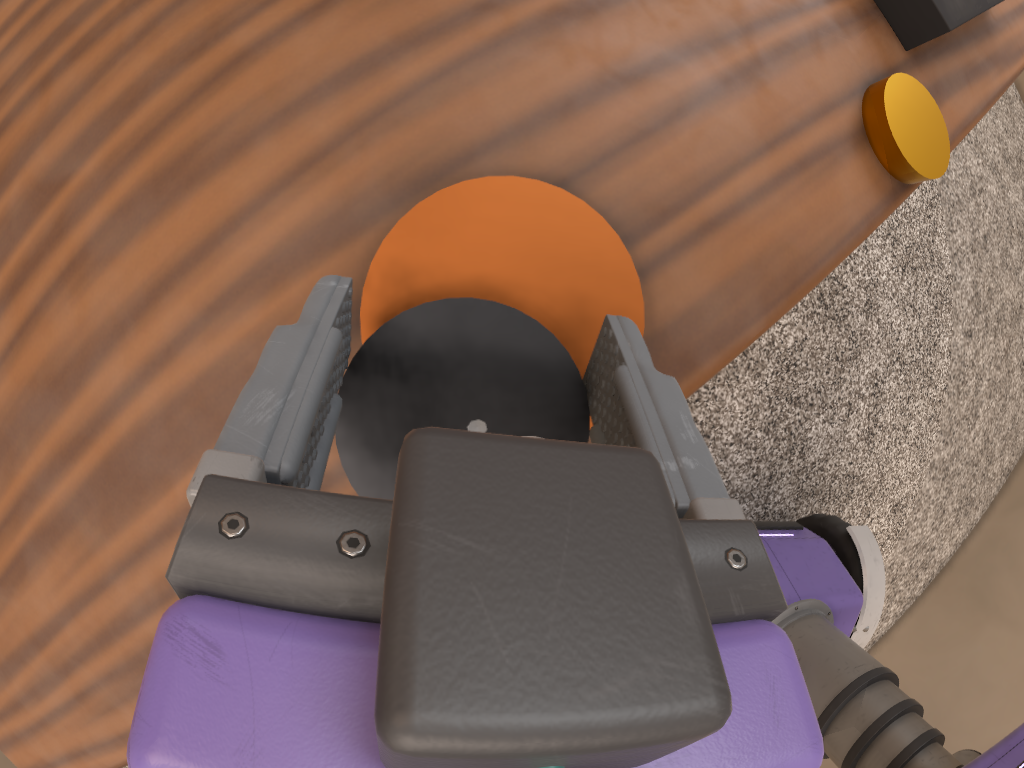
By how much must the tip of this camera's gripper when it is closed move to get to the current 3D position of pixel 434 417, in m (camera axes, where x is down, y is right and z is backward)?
(0.026, -0.012, 0.005)

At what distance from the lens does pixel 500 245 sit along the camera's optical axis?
0.605ft

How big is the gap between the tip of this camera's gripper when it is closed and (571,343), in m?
0.050

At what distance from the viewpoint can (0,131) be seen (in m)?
0.157

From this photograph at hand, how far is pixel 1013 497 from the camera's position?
45.74 inches

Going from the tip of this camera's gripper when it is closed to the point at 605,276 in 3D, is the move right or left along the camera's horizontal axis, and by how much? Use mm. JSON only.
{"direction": "right", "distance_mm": 48}

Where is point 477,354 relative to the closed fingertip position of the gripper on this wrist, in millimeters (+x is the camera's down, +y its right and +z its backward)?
(7, 1, 6)

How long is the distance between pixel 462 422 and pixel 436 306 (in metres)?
0.036

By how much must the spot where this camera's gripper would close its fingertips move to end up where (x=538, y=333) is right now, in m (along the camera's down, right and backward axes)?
(0.001, 0.020, 0.004)

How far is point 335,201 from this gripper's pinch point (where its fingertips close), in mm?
95

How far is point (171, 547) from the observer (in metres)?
0.204

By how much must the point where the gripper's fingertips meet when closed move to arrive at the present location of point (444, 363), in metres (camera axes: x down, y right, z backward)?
(0.010, -0.009, 0.007)

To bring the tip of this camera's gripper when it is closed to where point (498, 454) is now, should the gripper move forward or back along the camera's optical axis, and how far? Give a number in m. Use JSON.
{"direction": "back", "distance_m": 0.102}

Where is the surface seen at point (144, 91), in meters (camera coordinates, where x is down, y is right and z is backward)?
(-0.143, -0.179, -0.172)

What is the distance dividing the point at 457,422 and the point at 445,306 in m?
0.035

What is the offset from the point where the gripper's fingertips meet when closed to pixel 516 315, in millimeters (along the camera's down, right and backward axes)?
(-4, 13, 6)

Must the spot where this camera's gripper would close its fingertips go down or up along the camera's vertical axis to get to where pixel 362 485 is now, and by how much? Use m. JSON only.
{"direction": "down", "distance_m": 0.048}

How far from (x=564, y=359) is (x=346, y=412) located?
6.9 cm

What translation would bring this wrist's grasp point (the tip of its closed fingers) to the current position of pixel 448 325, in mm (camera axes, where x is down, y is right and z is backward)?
(-1, -7, 8)

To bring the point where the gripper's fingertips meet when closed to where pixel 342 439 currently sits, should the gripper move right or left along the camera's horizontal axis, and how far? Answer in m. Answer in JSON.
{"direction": "left", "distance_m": 0.041}
